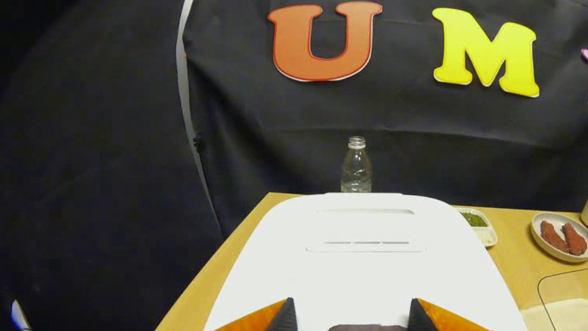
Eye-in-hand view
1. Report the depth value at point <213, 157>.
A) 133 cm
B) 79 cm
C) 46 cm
B
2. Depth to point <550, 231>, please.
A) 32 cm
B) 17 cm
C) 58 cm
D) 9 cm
A
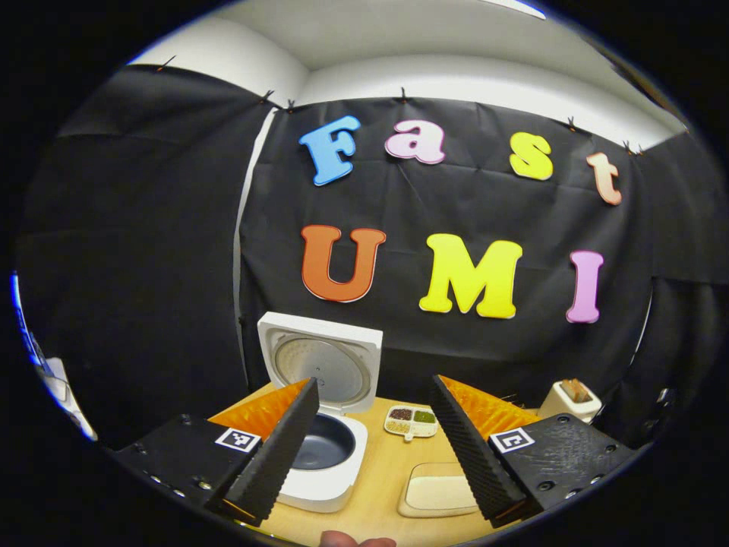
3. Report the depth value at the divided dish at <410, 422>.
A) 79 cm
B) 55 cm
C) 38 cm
B
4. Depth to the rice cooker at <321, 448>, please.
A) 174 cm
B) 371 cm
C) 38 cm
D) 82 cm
C
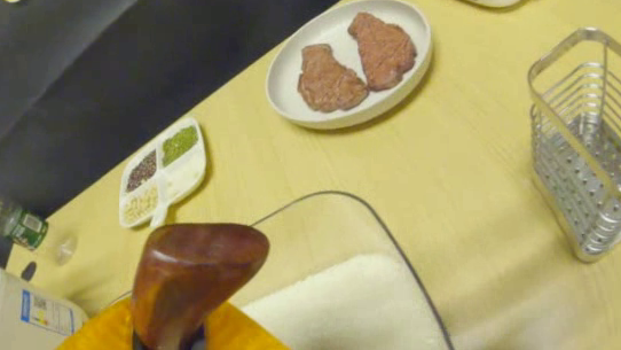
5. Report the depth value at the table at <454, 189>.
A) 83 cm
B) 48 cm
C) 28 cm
C
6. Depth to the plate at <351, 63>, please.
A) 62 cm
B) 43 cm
B
